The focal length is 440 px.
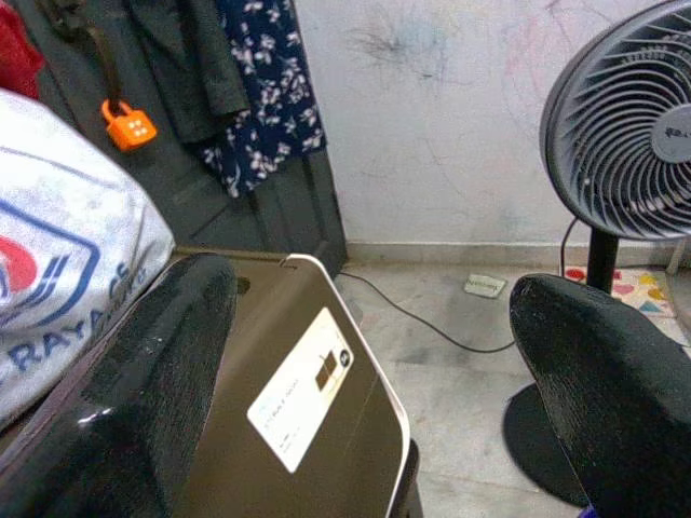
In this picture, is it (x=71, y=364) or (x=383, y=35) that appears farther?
(x=383, y=35)

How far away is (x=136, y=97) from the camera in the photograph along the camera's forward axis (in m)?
0.739

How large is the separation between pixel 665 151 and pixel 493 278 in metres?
0.877

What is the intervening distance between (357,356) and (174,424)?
0.902 feet

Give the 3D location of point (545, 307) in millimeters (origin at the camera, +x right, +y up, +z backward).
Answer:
(40, -10, -88)

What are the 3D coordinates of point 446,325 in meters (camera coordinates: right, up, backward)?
(0.272, -0.185, -1.211)

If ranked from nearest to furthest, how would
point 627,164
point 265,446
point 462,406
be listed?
point 265,446 < point 627,164 < point 462,406

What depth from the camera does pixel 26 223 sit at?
258 mm

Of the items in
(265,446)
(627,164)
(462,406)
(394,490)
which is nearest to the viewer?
(265,446)

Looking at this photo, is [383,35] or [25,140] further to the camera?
[383,35]

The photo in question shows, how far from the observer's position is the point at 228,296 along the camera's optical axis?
96 millimetres

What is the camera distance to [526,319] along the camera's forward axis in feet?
0.318

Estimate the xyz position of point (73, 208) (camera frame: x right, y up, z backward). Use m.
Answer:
(-0.181, 0.033, -0.288)

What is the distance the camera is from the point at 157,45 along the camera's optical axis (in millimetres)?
743

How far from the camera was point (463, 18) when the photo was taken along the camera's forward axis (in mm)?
1094

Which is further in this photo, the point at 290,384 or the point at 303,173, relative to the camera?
the point at 303,173

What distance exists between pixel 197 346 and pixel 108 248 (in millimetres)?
259

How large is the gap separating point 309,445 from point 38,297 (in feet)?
0.595

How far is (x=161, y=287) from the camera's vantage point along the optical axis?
0.079 meters

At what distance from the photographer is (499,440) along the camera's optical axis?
90.5 centimetres

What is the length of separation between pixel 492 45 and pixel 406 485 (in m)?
1.068

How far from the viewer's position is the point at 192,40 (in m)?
0.745

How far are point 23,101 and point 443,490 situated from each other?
884 mm
